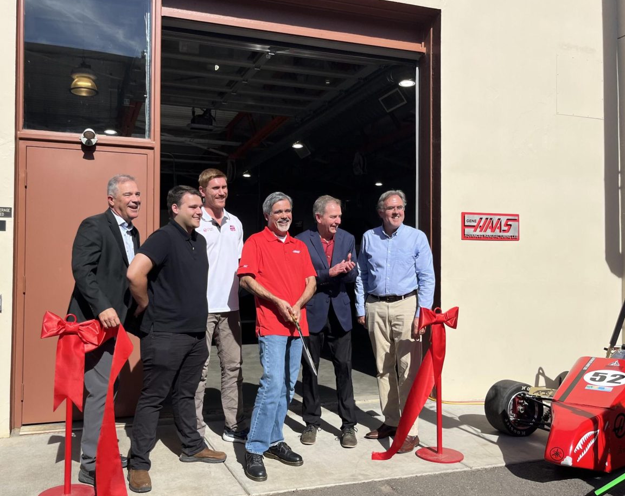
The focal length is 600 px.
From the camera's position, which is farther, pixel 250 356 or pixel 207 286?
pixel 250 356

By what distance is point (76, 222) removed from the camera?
5006mm

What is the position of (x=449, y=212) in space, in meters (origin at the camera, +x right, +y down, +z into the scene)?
(1.40, -0.36, 6.11)

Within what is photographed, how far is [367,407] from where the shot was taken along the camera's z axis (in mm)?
6002

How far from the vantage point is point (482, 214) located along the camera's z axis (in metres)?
6.23

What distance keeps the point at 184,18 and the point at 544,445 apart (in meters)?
4.91

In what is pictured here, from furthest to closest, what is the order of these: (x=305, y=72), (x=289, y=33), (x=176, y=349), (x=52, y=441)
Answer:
(x=305, y=72), (x=289, y=33), (x=52, y=441), (x=176, y=349)

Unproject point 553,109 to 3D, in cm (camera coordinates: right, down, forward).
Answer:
(263, -151, 654)

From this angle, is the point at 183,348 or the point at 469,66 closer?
the point at 183,348

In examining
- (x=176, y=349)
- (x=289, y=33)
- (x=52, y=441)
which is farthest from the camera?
(x=289, y=33)

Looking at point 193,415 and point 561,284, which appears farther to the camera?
point 561,284

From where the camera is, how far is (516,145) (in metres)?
6.37

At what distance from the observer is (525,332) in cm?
641

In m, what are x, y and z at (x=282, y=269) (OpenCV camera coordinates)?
(-0.22, 0.15, 4.26)

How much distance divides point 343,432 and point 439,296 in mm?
1955

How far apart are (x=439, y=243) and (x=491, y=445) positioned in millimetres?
2073

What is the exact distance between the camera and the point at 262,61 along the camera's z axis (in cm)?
764

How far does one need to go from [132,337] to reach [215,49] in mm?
3985

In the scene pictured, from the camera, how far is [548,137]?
6.51 m

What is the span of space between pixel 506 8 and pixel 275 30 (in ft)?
8.20

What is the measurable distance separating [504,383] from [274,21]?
13.2ft

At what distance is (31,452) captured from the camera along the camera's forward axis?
4429 mm

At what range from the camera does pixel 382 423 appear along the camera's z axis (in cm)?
525
